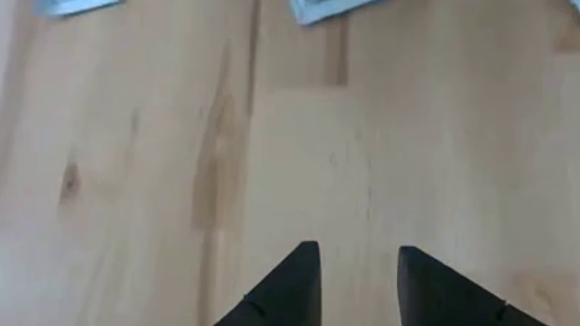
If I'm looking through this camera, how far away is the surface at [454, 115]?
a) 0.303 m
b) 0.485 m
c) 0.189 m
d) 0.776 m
c)
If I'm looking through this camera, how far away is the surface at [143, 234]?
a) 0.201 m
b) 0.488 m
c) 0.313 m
a)
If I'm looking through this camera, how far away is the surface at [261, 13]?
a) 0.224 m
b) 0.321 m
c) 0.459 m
a)
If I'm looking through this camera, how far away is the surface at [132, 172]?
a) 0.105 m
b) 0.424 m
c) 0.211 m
c)
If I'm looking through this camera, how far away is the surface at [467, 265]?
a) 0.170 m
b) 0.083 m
a)
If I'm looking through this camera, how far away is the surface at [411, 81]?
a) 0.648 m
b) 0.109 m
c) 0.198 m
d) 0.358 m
c)
